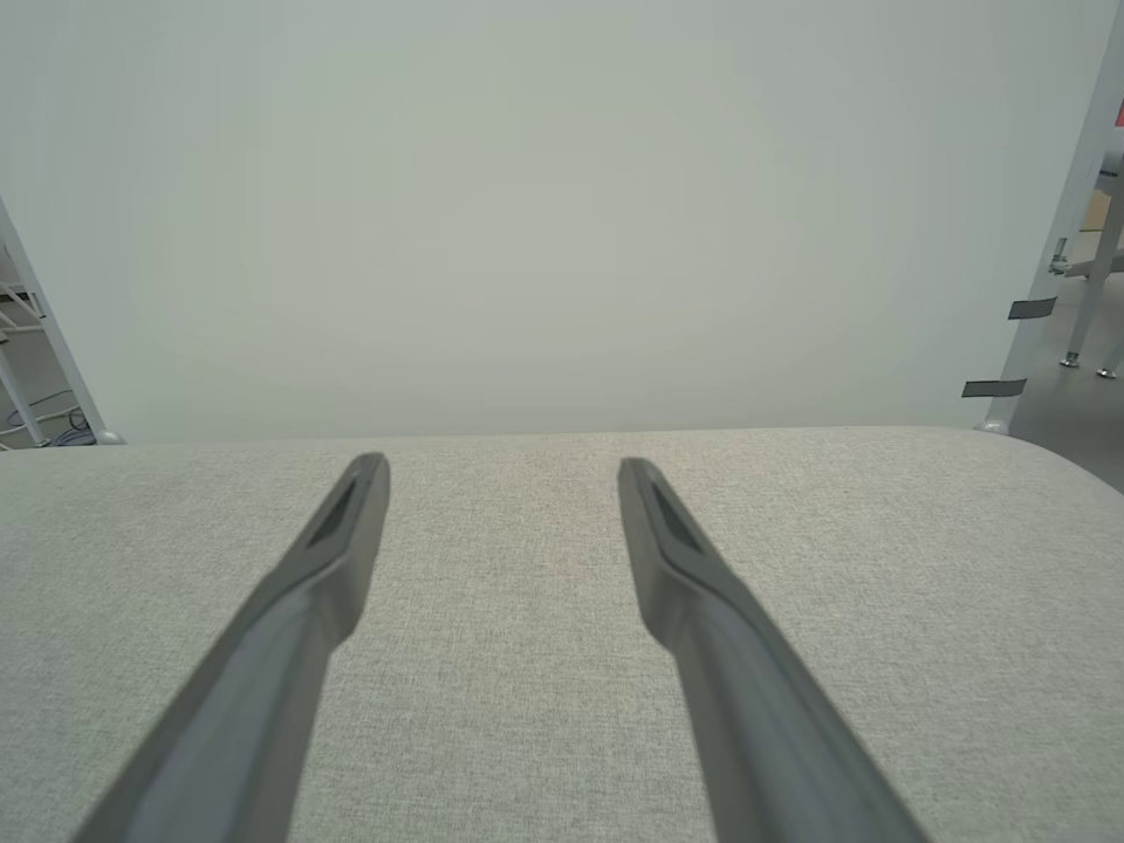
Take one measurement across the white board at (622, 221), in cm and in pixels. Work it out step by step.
Real size ≈ 116.9 cm
Edge pixels: (12, 221), (1050, 221)
Size in the image = 1050 - 12 = 1038 px
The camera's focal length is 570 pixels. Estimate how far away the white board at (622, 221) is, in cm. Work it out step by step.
Distance from the camera = focal length · real size / size in the image = 570 · 116.9 / 1038 = 64.2 cm
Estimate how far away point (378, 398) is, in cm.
75.6
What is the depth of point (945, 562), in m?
0.309
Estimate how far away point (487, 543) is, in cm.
35.3
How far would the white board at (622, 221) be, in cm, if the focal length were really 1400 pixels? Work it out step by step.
Distance from the camera = focal length · real size / size in the image = 1400 · 116.9 / 1038 = 157.7 cm
